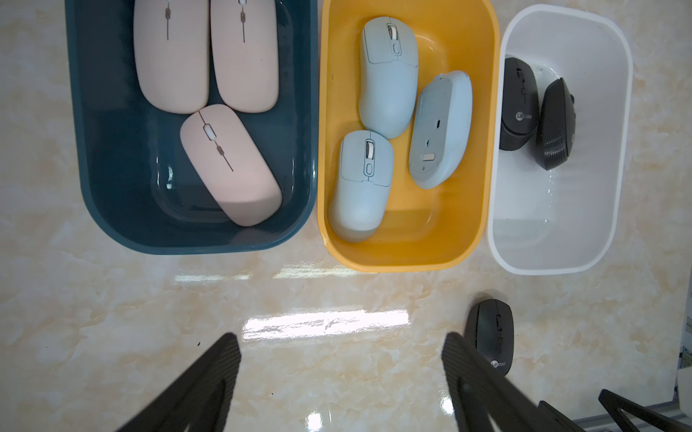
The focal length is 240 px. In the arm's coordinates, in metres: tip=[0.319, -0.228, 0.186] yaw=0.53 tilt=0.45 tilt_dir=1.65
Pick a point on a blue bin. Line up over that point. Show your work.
Blue bin: pixel (150, 203)
Spot straight below the gripper: (310, 248)
Gap right in the picture ≈ -0.146 m
Gap up in the picture ≈ 0.049 m
Picture right, in the arm's axes = (cos(yaw), sin(yaw)) = (cos(0.53), sin(0.53)) = (0.863, 0.506)
Picture up, in the arm's axes = (-sin(yaw), cos(yaw)) = (-0.506, 0.863)
Move = gap right * picture right + gap up * picture up = -0.146 * (0.863, 0.506) + 0.049 * (-0.506, 0.863) = (-0.151, -0.032) m
Target = tip + move = (0.319, -0.228) + (-0.151, -0.032) = (0.168, -0.260) m
Distance to move = sqrt((-0.151)^2 + (-0.032)^2) = 0.154 m
Already lined up (within 0.02 m)? 0.154 >= 0.02, so no
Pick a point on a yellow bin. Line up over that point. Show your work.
Yellow bin: pixel (429, 234)
Spot straight below the gripper: (310, 248)
Gap right in the picture ≈ 0.136 m
Gap up in the picture ≈ 0.012 m
Picture right, in the arm's axes = (cos(yaw), sin(yaw)) = (cos(0.53), sin(0.53)) = (0.863, 0.506)
Picture up, in the arm's axes = (-sin(yaw), cos(yaw)) = (-0.506, 0.863)
Move = gap right * picture right + gap up * picture up = 0.136 * (0.863, 0.506) + 0.012 * (-0.506, 0.863) = (0.111, 0.079) m
Target = tip + move = (0.319, -0.228) + (0.111, 0.079) = (0.430, -0.149) m
Distance to move = sqrt(0.111^2 + 0.079^2) = 0.136 m
Already lined up (within 0.02 m)? 0.136 >= 0.02, so no
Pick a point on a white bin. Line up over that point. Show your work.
White bin: pixel (553, 210)
Spot straight below the gripper: (310, 248)
Gap right in the picture ≈ 0.317 m
Gap up in the picture ≈ 0.037 m
Picture right, in the arm's axes = (cos(yaw), sin(yaw)) = (cos(0.53), sin(0.53)) = (0.863, 0.506)
Picture up, in the arm's axes = (-sin(yaw), cos(yaw)) = (-0.506, 0.863)
Move = gap right * picture right + gap up * picture up = 0.317 * (0.863, 0.506) + 0.037 * (-0.506, 0.863) = (0.255, 0.192) m
Target = tip + move = (0.319, -0.228) + (0.255, 0.192) = (0.574, -0.036) m
Distance to move = sqrt(0.255^2 + 0.192^2) = 0.319 m
Already lined up (within 0.02 m)? 0.319 >= 0.02, so no
